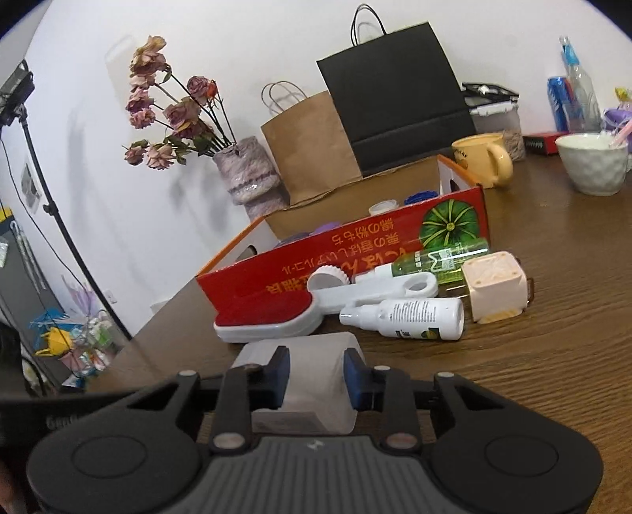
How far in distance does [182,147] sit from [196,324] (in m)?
0.503

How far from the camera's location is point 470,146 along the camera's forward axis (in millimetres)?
376

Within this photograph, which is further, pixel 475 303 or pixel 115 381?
pixel 115 381

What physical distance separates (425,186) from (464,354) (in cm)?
34.1

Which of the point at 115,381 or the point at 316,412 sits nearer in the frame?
the point at 316,412

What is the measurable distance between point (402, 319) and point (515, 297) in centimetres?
8.4

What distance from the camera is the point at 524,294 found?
166 mm

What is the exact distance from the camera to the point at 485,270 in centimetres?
18.3

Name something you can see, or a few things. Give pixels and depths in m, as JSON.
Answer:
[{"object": "white spray bottle", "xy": [407, 316], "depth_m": 0.195}, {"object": "cream cube", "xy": [493, 285], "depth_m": 0.170}, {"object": "green bottle", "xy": [442, 259], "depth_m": 0.230}]

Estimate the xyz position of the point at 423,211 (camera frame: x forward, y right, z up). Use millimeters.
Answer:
(242, 93, 65)

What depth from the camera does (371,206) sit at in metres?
0.445

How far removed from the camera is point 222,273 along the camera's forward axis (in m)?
0.332

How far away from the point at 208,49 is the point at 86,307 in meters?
1.937

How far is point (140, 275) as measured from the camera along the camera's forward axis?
121.7 centimetres

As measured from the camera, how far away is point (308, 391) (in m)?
0.129

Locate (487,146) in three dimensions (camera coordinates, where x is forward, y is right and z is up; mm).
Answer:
(358, 260, 211)

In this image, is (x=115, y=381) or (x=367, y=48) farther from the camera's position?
(x=367, y=48)

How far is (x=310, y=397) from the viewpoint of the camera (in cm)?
12.6
